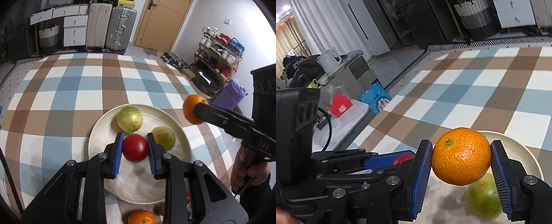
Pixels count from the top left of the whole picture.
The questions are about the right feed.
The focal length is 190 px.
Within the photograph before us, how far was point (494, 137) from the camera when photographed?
242mm

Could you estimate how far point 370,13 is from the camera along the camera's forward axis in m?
2.703

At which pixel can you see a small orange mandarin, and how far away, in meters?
(461, 159), 0.108 meters

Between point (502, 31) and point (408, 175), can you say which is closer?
point (408, 175)

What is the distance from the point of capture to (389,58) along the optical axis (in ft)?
9.945

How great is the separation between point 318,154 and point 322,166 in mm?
39

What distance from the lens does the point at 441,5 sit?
6.137 feet

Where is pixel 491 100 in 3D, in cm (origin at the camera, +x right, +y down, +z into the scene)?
(15.1, -2.2, 33.7)

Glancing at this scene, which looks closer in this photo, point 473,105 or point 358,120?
point 473,105

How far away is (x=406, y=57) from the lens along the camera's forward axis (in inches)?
101.85

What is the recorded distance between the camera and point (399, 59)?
8.832ft

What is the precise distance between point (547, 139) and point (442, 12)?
2083mm

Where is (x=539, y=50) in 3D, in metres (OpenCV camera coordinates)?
(0.312, -0.160, 0.371)

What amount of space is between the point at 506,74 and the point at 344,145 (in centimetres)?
72.1

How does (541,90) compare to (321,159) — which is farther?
(541,90)

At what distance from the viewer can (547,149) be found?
0.657 ft

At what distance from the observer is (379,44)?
3184mm

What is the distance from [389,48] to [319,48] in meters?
1.399

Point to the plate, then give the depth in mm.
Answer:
(533, 163), 178 mm
